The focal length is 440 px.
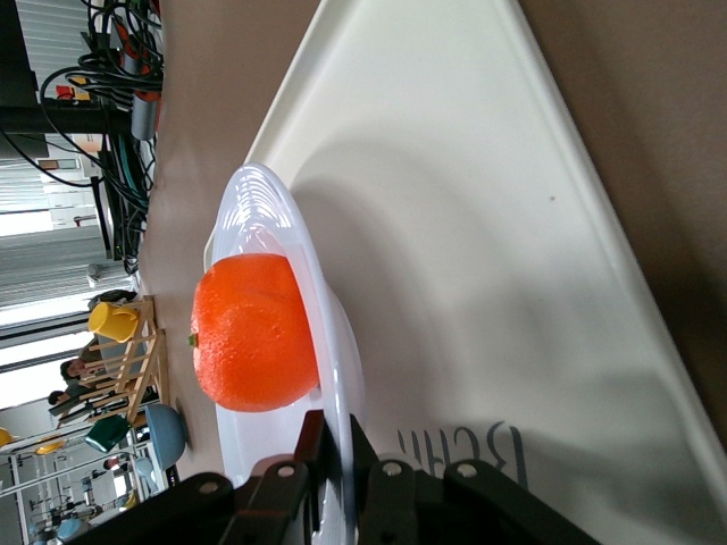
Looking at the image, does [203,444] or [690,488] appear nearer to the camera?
[690,488]

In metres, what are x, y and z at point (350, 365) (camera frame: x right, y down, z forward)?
(-0.006, 0.034, 0.167)

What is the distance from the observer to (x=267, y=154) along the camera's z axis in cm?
27.4

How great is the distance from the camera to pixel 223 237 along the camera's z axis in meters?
0.25

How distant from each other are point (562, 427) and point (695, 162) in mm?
81

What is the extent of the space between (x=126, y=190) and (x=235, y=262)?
0.72m

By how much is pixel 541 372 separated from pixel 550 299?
0.080ft

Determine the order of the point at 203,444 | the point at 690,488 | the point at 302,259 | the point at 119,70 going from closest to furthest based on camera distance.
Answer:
the point at 690,488
the point at 302,259
the point at 119,70
the point at 203,444

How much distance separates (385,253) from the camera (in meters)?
0.19

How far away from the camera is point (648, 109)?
0.334 ft

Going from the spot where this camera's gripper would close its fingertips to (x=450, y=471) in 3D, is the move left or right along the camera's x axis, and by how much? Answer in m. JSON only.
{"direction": "right", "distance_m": 0.032}

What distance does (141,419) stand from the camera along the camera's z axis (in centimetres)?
103.4

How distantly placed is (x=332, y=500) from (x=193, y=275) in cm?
47.0

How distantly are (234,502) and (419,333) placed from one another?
0.10 m

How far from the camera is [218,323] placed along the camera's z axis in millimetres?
181

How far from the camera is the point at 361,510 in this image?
0.306 ft

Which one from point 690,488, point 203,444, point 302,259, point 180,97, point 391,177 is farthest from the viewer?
point 203,444

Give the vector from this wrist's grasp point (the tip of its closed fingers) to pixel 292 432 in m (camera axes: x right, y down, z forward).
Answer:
(-0.032, 0.032, 0.090)

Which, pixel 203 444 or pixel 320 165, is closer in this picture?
pixel 320 165

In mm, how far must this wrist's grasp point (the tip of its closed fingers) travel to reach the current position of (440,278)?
70

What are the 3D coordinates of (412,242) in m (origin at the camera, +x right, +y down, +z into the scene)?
(0.019, -0.013, 0.176)

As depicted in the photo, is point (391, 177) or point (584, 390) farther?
point (391, 177)

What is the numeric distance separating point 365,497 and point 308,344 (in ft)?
0.29

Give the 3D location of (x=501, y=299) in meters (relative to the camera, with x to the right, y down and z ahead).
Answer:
(0.044, 0.008, 0.144)

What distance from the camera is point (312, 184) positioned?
23.7cm

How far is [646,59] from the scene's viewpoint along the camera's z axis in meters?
0.10

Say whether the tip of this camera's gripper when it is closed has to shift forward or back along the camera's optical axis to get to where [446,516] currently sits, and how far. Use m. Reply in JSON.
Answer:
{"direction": "back", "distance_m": 0.063}
